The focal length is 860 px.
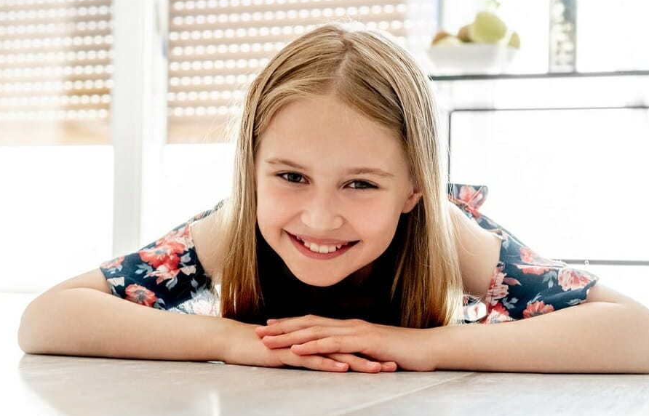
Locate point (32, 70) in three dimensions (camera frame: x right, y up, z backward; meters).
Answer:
(-1.06, 0.50, -3.08)

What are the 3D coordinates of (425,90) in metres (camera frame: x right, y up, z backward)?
(0.13, 0.15, -1.08)

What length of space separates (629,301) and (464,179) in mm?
1387

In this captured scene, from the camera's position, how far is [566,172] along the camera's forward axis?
8.30ft

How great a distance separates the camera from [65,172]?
3.04 m

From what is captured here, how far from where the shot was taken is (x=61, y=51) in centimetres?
307

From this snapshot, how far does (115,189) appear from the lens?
2.89 m

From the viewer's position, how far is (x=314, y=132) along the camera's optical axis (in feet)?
3.20

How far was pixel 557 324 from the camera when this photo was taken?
40.3 inches

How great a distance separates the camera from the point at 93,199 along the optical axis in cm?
302

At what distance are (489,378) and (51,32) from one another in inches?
100

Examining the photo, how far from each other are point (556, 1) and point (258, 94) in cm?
157

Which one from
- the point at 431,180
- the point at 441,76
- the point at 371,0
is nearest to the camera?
the point at 431,180

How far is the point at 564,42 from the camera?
2.32 metres

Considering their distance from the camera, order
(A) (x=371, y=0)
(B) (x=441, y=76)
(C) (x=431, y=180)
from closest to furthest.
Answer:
(C) (x=431, y=180)
(B) (x=441, y=76)
(A) (x=371, y=0)

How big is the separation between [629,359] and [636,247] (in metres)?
1.52

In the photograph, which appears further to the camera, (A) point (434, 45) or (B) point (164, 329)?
(A) point (434, 45)

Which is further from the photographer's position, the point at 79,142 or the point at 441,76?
the point at 79,142

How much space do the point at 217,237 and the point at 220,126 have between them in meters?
1.83

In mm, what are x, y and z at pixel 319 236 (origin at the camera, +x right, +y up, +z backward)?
(-6, -32, -992)

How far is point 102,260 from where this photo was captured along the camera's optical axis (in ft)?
9.88

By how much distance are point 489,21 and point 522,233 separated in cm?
64
